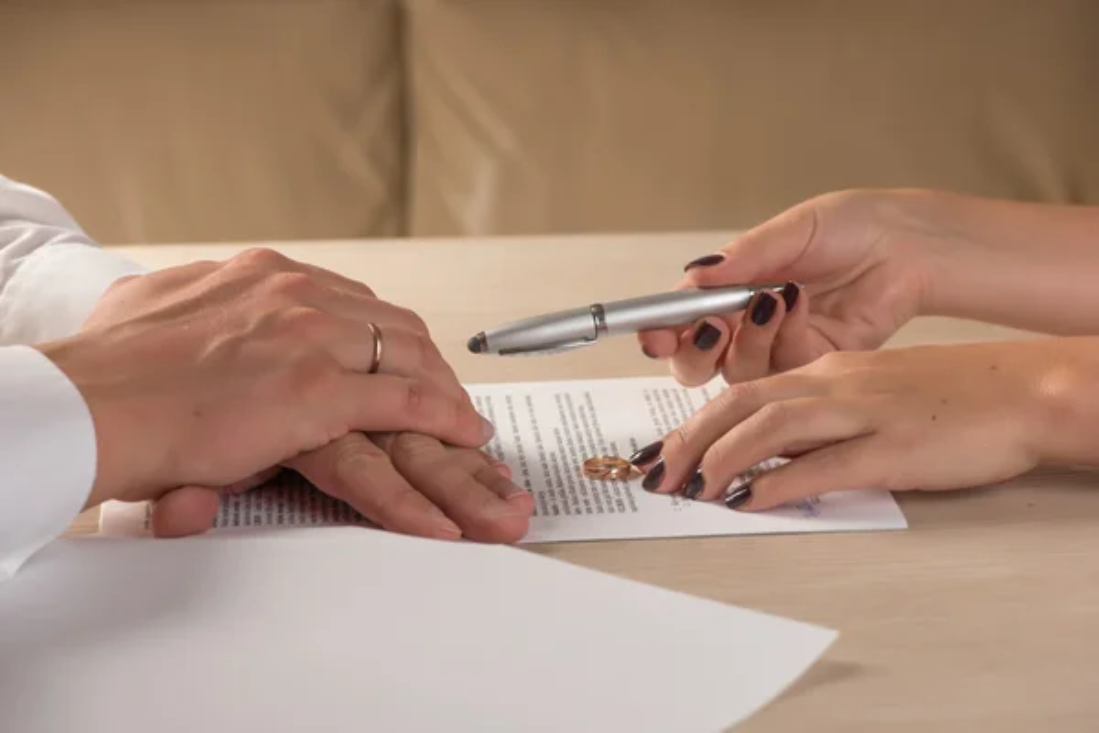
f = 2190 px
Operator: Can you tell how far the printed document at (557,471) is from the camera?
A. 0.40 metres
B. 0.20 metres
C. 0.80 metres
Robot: C. 0.80 metres
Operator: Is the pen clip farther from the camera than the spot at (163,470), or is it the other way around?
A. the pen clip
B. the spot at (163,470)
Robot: A. the pen clip
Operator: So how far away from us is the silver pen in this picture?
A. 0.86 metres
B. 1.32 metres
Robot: A. 0.86 metres
